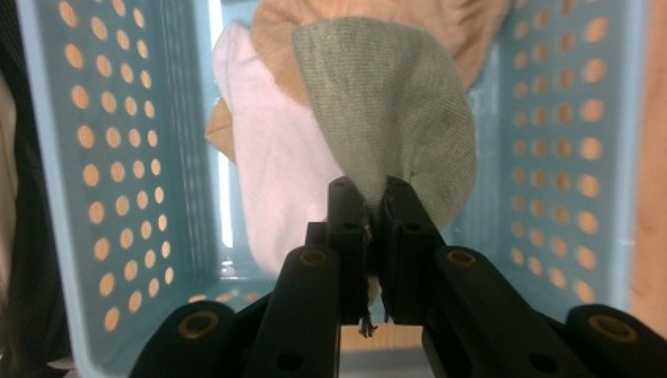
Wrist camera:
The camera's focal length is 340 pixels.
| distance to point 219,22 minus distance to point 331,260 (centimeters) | 11.6 |
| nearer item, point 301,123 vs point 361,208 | point 361,208 |
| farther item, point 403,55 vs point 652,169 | point 652,169 |
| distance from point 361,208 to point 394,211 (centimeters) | 0.9 |
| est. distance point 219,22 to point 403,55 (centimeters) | 15.1 |
